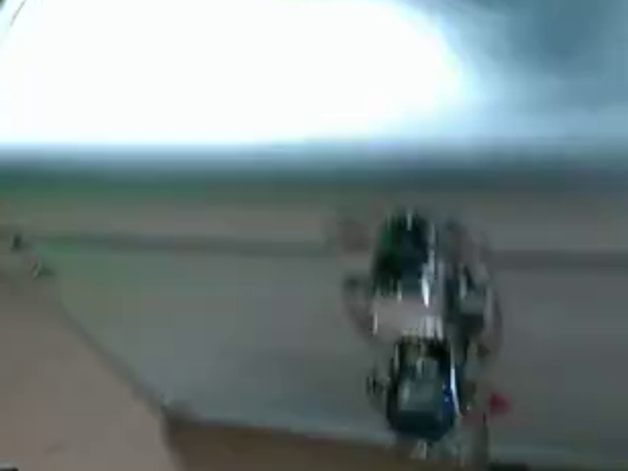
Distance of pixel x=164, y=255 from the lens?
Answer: That's 7.6 in.
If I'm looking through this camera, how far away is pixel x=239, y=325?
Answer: Roughly 8.4 in.
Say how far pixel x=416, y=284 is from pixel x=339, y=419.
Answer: Estimated: 4.2 in.
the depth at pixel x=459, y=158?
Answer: It's about 6.0 in away.
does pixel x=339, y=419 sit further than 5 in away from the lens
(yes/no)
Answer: yes
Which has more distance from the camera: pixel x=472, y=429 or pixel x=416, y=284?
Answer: Pixel x=472, y=429.
